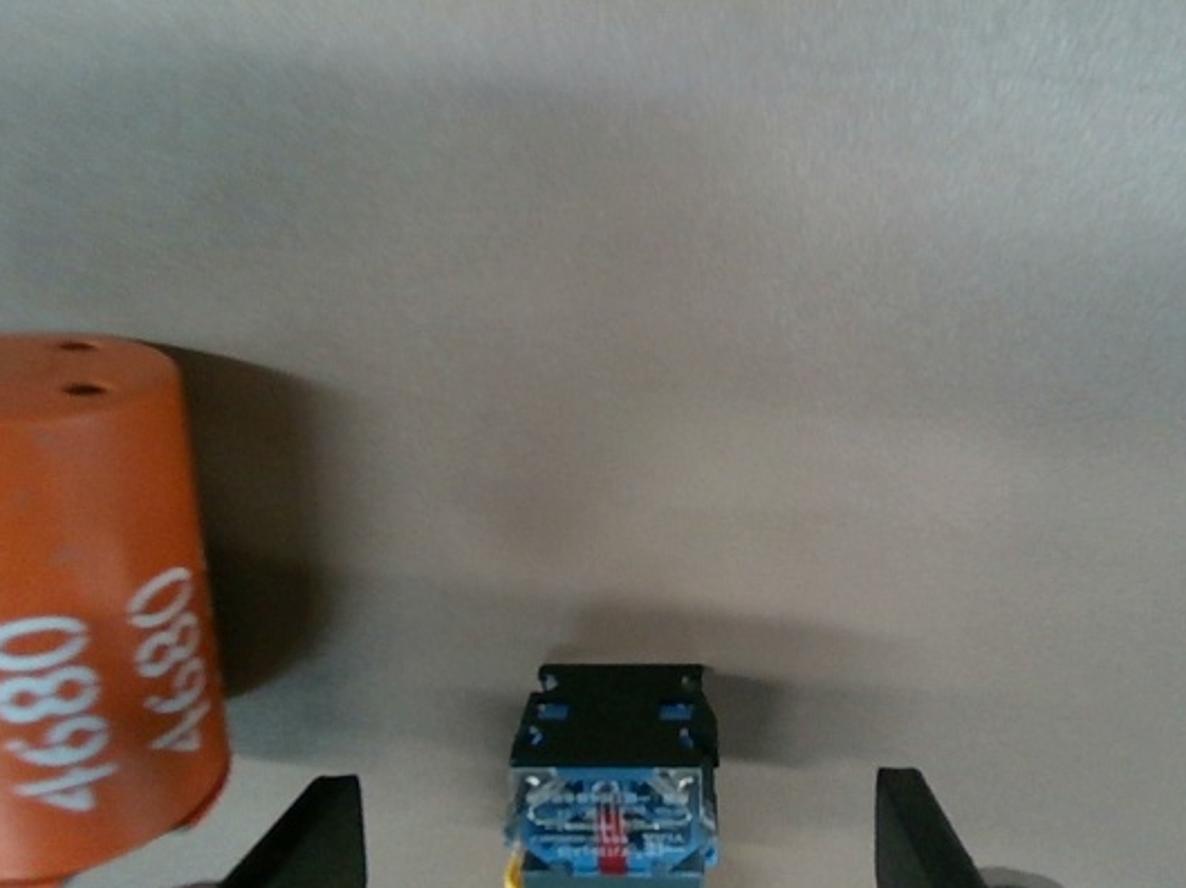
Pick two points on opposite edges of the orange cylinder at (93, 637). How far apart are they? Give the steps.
True span ≈ 8.5 cm
Endpoints: (93, 339), (93, 866)
Apparent span = 866 − 339 = 527 px
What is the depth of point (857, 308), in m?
0.139
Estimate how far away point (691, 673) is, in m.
0.166
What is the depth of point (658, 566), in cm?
15.9
